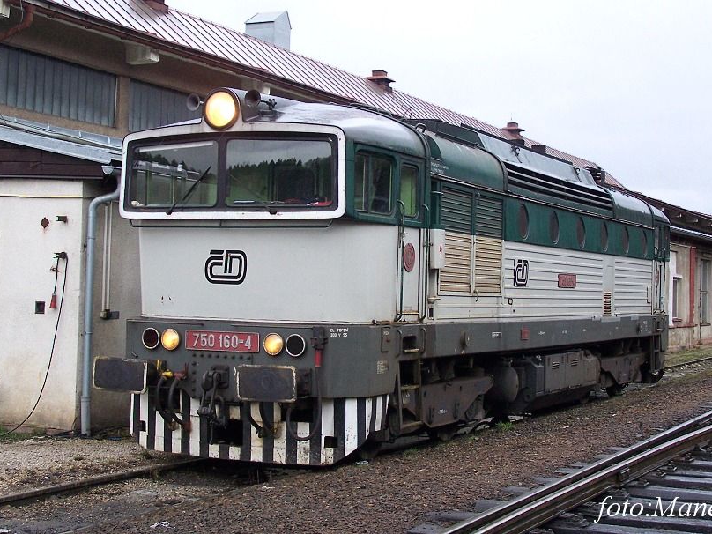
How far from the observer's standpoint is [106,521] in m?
6.81

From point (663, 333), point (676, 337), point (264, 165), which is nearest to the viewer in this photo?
point (264, 165)

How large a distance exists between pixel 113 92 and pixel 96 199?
531cm

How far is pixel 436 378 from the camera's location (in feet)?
32.0

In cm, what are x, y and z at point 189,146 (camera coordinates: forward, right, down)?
(862, -154, -111)

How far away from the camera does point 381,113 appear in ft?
31.3

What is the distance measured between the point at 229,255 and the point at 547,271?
194 inches

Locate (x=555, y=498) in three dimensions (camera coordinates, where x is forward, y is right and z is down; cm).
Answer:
(682, 147, 170)

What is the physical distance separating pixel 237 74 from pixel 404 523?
11164mm

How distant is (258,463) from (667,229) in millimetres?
10627

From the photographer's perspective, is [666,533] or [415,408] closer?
[666,533]

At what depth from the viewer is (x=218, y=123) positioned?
8.38 metres

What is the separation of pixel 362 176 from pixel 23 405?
16.7 ft

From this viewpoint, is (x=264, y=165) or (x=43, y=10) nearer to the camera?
(x=264, y=165)

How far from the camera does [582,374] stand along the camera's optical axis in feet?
43.1

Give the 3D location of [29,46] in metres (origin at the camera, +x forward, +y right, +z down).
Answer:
(13.55, -4.74, -3.20)

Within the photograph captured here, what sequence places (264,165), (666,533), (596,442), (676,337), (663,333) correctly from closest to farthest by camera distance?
(666,533) < (264,165) < (596,442) < (663,333) < (676,337)

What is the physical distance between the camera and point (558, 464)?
8681 mm

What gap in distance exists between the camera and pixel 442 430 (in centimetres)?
1027

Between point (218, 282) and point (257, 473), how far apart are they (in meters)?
1.83

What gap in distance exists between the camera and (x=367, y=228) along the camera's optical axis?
8.22 meters

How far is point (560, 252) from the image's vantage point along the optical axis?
40.0 feet

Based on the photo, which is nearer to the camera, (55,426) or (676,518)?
(676,518)
